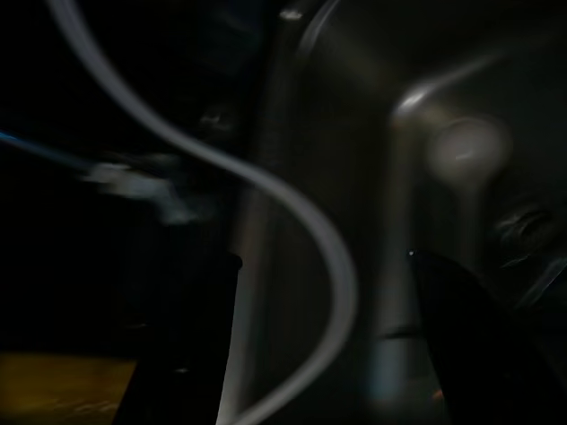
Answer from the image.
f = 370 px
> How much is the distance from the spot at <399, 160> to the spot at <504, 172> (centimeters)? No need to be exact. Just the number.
12
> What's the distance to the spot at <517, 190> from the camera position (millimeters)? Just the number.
370
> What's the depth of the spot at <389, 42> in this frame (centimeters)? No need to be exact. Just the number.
43
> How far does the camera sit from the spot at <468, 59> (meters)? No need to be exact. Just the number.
0.43
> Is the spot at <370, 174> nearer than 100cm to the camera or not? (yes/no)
Yes.
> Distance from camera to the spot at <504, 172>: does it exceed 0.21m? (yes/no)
Yes.
